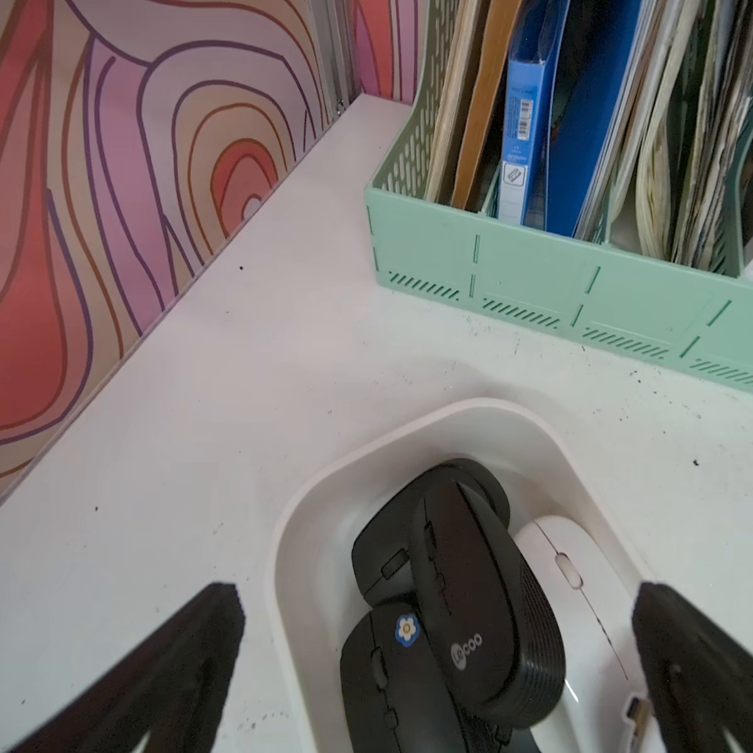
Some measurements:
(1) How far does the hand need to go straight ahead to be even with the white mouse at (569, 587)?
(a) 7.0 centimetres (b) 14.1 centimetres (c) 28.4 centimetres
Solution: (a)
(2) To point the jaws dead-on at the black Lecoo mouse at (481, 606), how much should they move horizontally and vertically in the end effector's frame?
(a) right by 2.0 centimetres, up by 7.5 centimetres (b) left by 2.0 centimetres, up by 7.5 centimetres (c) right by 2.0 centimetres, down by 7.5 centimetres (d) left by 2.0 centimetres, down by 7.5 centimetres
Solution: (c)
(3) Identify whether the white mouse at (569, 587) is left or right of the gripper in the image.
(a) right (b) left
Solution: (a)
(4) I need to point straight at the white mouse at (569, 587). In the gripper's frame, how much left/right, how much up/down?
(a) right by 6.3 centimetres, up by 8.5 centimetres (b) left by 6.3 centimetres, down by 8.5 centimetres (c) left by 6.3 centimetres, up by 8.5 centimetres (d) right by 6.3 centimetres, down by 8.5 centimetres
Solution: (d)
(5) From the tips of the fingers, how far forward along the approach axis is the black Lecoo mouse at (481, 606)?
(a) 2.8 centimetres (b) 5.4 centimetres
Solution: (b)
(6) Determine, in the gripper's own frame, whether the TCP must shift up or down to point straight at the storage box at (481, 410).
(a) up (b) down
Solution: (b)
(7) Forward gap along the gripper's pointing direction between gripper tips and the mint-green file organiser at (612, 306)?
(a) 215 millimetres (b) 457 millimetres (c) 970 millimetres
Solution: (a)
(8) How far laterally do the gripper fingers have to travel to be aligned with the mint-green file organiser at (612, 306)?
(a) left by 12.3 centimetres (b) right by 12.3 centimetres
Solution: (b)
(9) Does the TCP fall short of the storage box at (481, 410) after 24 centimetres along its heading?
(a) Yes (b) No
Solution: (b)
